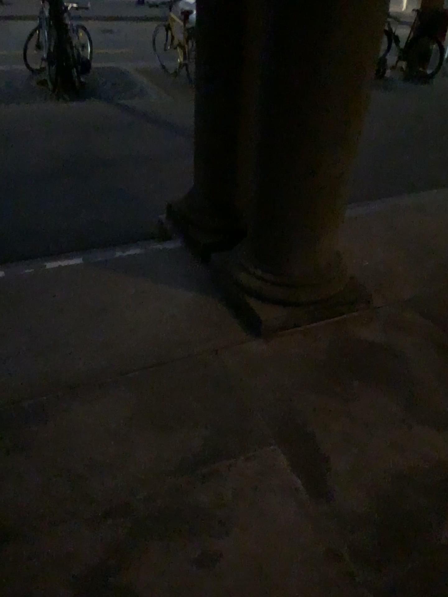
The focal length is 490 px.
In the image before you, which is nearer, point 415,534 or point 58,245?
point 415,534

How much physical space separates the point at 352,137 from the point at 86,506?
5.08 feet

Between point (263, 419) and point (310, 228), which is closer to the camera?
point (263, 419)

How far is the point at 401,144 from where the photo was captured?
4.99 m

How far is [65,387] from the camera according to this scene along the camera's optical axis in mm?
1822

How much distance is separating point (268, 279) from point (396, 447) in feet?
2.76

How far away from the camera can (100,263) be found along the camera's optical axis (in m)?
2.56

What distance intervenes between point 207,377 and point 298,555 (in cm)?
72

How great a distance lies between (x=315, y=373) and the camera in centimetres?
194

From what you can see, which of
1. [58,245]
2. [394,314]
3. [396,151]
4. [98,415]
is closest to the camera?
[98,415]

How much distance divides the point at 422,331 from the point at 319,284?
1.65 feet

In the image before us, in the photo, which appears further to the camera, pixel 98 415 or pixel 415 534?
pixel 98 415

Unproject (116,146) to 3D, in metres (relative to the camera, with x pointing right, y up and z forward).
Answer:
(-0.99, 1.35, 4.58)

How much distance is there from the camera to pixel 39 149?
175 inches

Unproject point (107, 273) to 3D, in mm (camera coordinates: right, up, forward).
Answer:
(-581, 97, 2482)

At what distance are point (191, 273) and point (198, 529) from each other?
4.46 ft

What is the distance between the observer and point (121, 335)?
2.07 metres

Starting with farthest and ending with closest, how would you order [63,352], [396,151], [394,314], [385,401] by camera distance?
[396,151]
[394,314]
[63,352]
[385,401]

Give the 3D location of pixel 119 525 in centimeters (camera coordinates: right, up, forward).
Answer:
(-30, -66, 140)

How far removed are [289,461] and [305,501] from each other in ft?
0.46

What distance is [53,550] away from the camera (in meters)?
1.34

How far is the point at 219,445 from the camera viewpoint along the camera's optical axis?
5.39 ft

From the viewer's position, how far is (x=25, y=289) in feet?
7.66
